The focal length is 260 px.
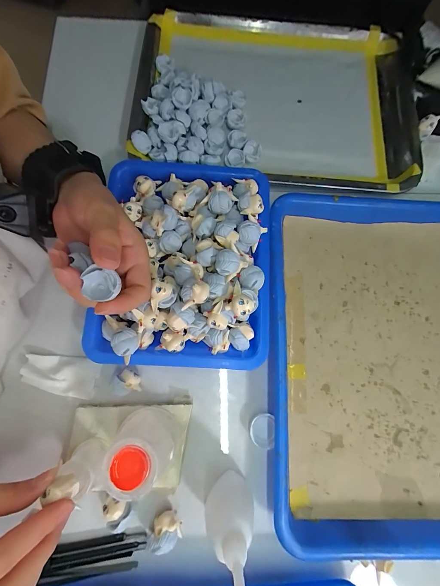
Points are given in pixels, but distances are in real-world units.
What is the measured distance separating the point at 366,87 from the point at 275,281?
0.30m

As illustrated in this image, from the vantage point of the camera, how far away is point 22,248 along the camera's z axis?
222 mm

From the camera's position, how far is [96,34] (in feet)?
1.18

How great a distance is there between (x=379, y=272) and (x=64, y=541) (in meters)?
0.40

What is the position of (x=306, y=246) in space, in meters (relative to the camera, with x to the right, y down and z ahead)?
(0.099, -0.053, 0.298)

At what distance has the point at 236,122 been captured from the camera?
1.036ft

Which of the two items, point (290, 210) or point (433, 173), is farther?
point (433, 173)

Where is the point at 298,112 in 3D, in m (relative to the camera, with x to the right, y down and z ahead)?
(0.105, -0.242, 0.349)

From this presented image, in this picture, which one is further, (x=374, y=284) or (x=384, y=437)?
(x=374, y=284)

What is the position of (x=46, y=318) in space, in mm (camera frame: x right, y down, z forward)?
(-180, 27, 272)

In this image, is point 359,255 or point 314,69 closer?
point 359,255

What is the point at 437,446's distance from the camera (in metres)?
0.25

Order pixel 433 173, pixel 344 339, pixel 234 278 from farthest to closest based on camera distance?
pixel 433 173 → pixel 344 339 → pixel 234 278

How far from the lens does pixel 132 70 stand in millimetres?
332

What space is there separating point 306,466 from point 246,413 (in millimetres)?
73

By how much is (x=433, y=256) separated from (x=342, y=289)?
0.12 metres

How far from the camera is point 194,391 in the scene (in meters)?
0.26

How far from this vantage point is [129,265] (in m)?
0.20

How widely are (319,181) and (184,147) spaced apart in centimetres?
16.1

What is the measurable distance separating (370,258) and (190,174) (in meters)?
0.23

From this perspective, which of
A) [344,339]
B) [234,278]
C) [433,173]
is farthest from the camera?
[433,173]

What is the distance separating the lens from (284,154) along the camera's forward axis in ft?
1.07

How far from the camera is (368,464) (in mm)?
248
